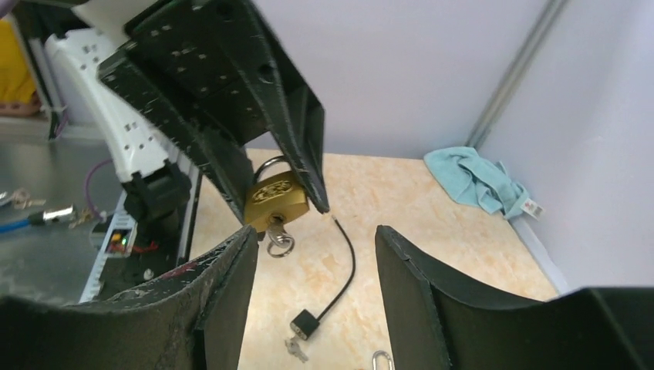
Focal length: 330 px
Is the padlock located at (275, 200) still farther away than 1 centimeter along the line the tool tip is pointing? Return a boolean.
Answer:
true
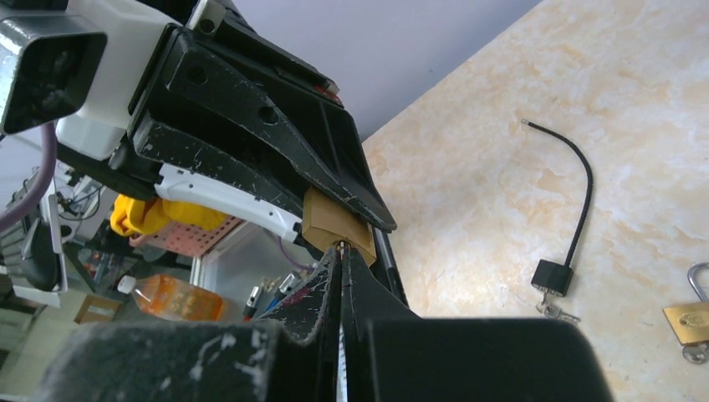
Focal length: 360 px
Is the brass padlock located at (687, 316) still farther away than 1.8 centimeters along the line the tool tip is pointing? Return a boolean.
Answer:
true
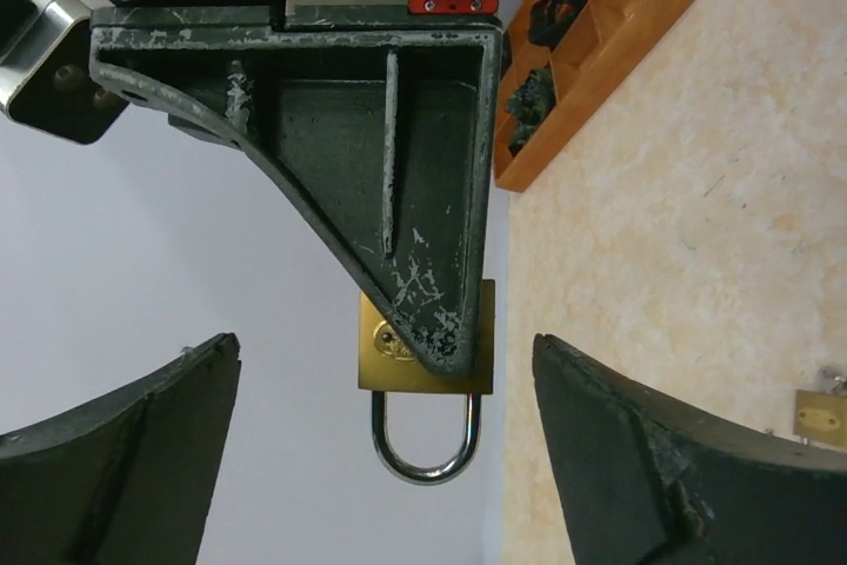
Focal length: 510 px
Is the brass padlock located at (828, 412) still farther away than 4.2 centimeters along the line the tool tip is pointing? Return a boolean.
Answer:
true
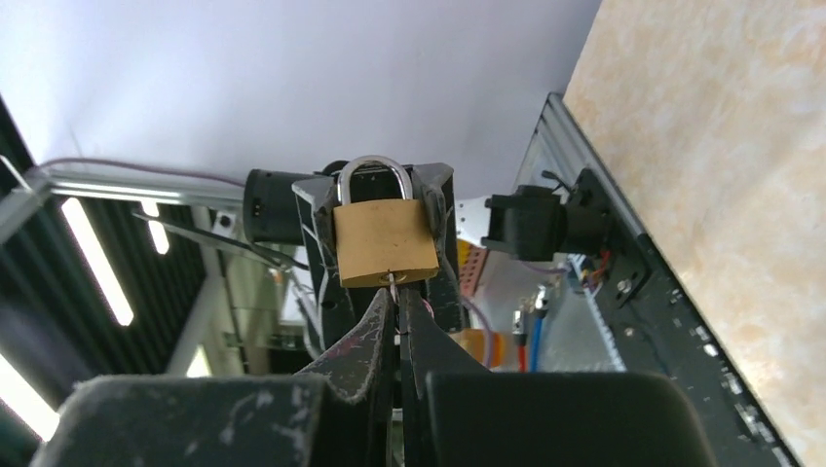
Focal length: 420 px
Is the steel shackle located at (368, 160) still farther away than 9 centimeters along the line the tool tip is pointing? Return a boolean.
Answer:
false
